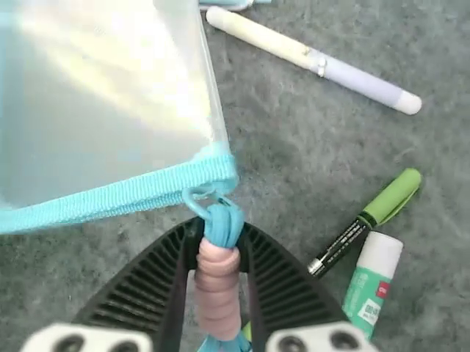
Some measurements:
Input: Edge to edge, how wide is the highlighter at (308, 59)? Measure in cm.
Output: 1.3cm wide.
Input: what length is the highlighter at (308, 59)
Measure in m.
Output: It's 0.152m long.
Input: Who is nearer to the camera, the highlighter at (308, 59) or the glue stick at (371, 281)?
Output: Looks like the glue stick.
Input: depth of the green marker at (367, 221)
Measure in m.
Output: That's 0.199m.
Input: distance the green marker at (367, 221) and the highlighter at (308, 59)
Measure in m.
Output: About 0.108m apart.
